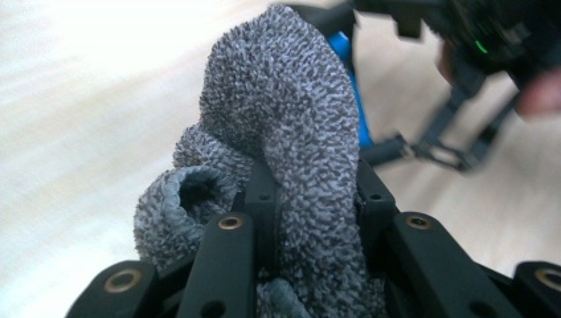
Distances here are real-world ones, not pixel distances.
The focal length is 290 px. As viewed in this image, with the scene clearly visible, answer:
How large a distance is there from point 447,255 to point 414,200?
0.17 metres

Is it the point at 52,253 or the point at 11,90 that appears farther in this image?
the point at 11,90

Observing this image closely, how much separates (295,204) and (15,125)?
19.1 cm

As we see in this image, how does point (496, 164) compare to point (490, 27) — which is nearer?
point (490, 27)

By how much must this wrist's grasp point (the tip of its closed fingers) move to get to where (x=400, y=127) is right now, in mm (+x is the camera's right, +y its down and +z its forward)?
(90, -34, 126)

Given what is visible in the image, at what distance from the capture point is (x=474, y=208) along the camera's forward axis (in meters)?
0.22

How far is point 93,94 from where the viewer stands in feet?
0.62

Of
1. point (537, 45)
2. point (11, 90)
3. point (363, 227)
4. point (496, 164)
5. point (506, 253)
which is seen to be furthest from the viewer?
point (496, 164)

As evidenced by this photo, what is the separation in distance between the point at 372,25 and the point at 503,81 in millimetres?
149

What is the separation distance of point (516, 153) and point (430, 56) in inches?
4.69

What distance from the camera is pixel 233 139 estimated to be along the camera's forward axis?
3.68 inches

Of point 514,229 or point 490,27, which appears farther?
point 514,229

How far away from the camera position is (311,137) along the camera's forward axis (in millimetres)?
70

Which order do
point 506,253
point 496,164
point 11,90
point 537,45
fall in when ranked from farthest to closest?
point 496,164
point 506,253
point 11,90
point 537,45

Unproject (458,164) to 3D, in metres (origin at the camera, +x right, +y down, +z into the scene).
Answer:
(0.094, 0.003, 0.151)

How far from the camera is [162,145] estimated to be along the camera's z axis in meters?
0.19

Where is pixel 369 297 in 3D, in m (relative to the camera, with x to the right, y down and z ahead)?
(0.020, 0.032, 0.066)

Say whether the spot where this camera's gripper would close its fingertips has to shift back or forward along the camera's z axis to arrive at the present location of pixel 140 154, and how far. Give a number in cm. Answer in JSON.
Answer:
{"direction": "forward", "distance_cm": 6.5}

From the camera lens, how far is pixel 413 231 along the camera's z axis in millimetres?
62

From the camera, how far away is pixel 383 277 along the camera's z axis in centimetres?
7.0

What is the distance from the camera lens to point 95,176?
0.17 meters

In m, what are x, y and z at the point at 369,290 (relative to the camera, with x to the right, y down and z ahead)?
(0.021, 0.030, 0.066)

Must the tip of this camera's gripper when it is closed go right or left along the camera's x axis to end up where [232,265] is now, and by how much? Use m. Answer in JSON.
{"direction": "left", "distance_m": 0.019}

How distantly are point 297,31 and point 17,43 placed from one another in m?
0.22

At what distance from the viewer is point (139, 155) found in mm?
178

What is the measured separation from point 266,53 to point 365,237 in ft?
0.18

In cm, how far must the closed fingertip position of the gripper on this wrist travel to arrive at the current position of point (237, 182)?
3.0
